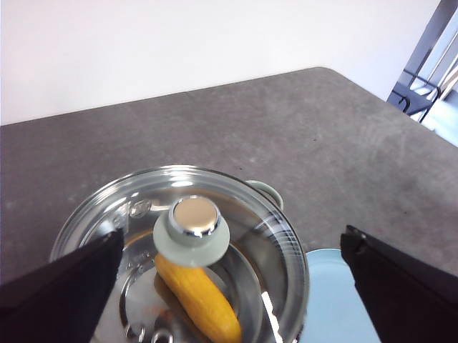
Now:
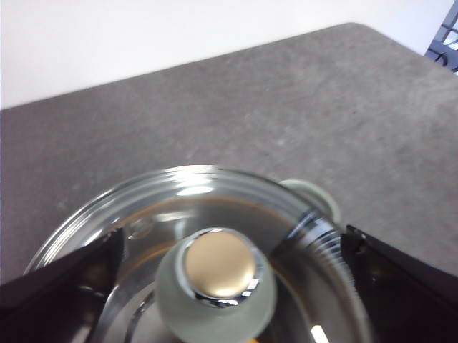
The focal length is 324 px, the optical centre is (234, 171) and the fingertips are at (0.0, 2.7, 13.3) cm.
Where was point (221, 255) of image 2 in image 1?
[197, 211]
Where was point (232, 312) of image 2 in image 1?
[201, 245]
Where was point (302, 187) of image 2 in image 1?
[261, 186]
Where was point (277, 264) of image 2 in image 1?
[240, 246]
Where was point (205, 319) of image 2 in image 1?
[185, 250]
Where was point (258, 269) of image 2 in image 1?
[219, 220]
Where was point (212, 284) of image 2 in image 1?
[191, 226]
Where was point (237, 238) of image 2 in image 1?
[207, 202]
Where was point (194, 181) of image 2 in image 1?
[180, 177]
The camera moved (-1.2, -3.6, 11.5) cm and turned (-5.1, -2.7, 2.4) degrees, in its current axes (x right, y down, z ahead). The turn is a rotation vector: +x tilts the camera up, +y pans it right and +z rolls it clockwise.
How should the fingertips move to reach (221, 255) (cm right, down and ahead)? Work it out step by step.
Same point in image 1: (197, 211)
Lens distortion: small
Corrected for the turn = (197, 211) rotated by (5.1, 2.7, -2.4) degrees = (214, 183)
Shift in y = 183 - 255 = -72 px
Pixels from centre = 183 - 171 = 12 px
Depth = (focal length * move down - pixels from centre * move ahead) / shift = (324 * (-3.6) - 12 * 11.5) / (-72) = (-1166.4 - 138) / (-72) = -1304.4 / (-72) = 18.1 cm
Right of the camera = (x - centre x) * depth / focal length = (221 - 234) * 18.1 / 324 = -0.7 cm
Down from the camera = (y - centre y) * depth / focal length = (255 - 171) * 18.1 / 324 = 4.7 cm
From the fingertips = (right, down, depth) - fingertips = (-0.7, 4.7, 18.1) - (0.0, 2.7, 13.3) = (-0.7, 2.0, 4.8) cm
If I closed now, would that point be between the fingertips? no
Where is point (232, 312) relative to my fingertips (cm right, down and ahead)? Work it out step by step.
Same point in image 1: (201, 245)
Lens distortion: small
Corrected for the turn = (201, 245) rotated by (5.1, 2.7, -2.4) degrees = (219, 216)
Shift in y = 216 - 312 = -96 px
Pixels from centre = 216 - 171 = 45 px
Depth = (focal length * move down - pixels from centre * move ahead) / shift = (324 * (-3.6) - 45 * 11.5) / (-96) = (-1166.4 - 517.5) / (-96) = -1683.9 / (-96) = 17.5 cm
Right of the camera = (x - centre x) * depth / focal length = (232 - 234) * 17.5 / 324 = -0.1 cm
Down from the camera = (y - centre y) * depth / focal length = (312 - 171) * 17.5 / 324 = 7.6 cm
From the fingertips = (right, down, depth) - fingertips = (-0.1, 7.6, 17.5) - (0.0, 2.7, 13.3) = (-0.1, 4.9, 4.2) cm
If I closed now, would that point be between the fingertips? no
